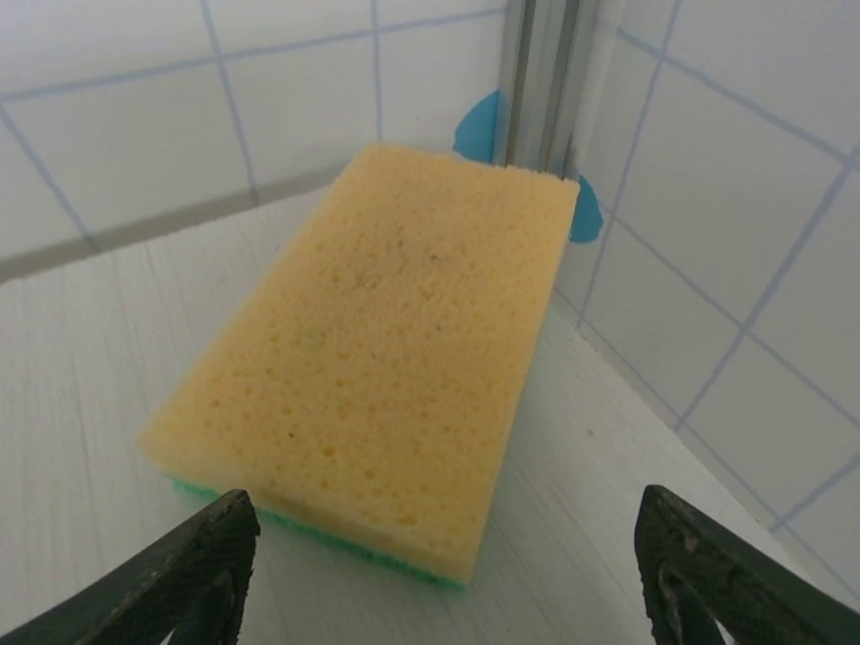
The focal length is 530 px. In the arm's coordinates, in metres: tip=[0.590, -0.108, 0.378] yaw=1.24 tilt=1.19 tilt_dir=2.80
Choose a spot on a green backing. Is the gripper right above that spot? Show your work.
Green backing: at (327, 538)
Spot straight below the gripper: (446, 515)
Offset right in the image ~ -0.024 m
Offset up in the image ~ 0.001 m
Image right, in the arm's axes = (cos(yaw), sin(yaw)) = (cos(1.24), sin(1.24)) = (0.325, 0.946)
Image up, in the arm's axes = (-sin(yaw), cos(yaw)) = (-0.946, 0.325)
Move = offset right * image right + offset up * image up = -0.024 * (0.325, 0.946) + 0.001 * (-0.946, 0.325) = (-0.009, -0.022) m
New position = tip + move = (0.590, -0.108) + (-0.009, -0.022) = (0.581, -0.130) m
Length of the move = sqrt((-0.009)**2 + (-0.022)**2) = 0.024 m
Lined up (within 0.02 m)? 0.024 >= 0.02, so no
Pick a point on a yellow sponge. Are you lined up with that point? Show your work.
Yellow sponge: at (354, 397)
Spot straight below the gripper: (446, 515)
Offset right in the image ~ -0.019 m
Offset up in the image ~ 0.024 m
Image right, in the arm's axes = (cos(yaw), sin(yaw)) = (cos(1.24), sin(1.24)) = (0.325, 0.946)
Image up, in the arm's axes = (-sin(yaw), cos(yaw)) = (-0.946, 0.325)
Move = offset right * image right + offset up * image up = -0.019 * (0.325, 0.946) + 0.024 * (-0.946, 0.325) = (-0.029, -0.010) m
New position = tip + move = (0.590, -0.108) + (-0.029, -0.010) = (0.561, -0.118) m
Length of the move = sqrt((-0.029)**2 + (-0.010)**2) = 0.031 m
Lined up (within 0.02 m)? 0.031 >= 0.02, so no
